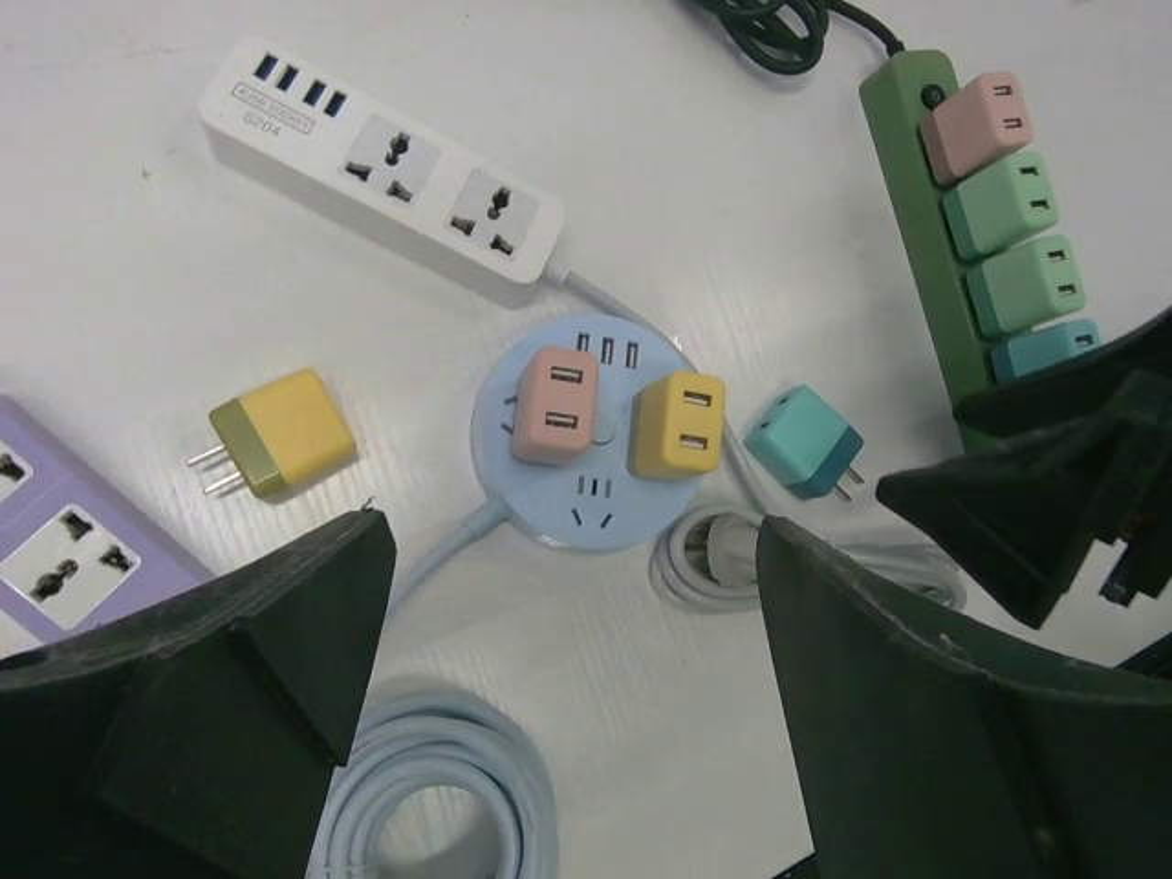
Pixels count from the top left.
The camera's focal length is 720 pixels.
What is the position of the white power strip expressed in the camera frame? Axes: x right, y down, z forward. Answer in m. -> (-0.130, -0.136, 0.300)
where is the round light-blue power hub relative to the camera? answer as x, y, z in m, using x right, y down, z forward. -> (-0.005, 0.025, 0.315)
